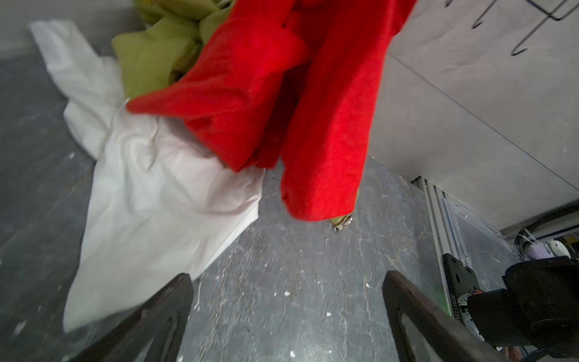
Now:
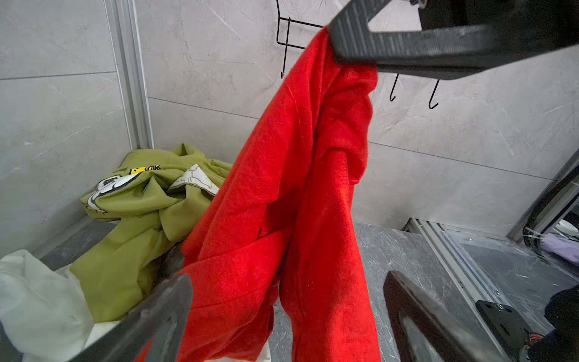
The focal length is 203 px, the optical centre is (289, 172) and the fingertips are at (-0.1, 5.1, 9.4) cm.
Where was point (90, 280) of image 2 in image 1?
[129, 56]
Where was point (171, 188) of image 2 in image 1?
[220, 4]
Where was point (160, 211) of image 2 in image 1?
[201, 20]
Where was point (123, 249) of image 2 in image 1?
[161, 44]
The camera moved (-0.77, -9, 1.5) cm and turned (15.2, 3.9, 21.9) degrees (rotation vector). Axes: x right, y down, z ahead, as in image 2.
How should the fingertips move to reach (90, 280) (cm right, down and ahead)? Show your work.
Match in image 1: (129, 56)
Lens distortion: small, but non-square pixels can throw off triangulation
Estimated depth: about 21.7 cm
Right of the camera: about -21.3 cm
Down from the camera: about 10.8 cm
Offset = (right, down, depth) - fingertips = (-21.3, 10.8, 21.7) - (-0.1, 5.1, 9.4) = (-21.2, 5.7, 12.3) cm
Between the fingers? no
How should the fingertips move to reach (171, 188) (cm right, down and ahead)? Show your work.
Match in image 1: (220, 4)
Lens distortion: small, but non-square pixels can throw off triangulation
Estimated depth: about 26.1 cm
Right of the camera: about -15.2 cm
Down from the camera: about 1.9 cm
Offset = (right, down, depth) - fingertips = (-15.2, 1.9, 26.1) - (-0.1, 5.1, 9.4) = (-15.1, -3.2, 16.7) cm
Between the fingers? no
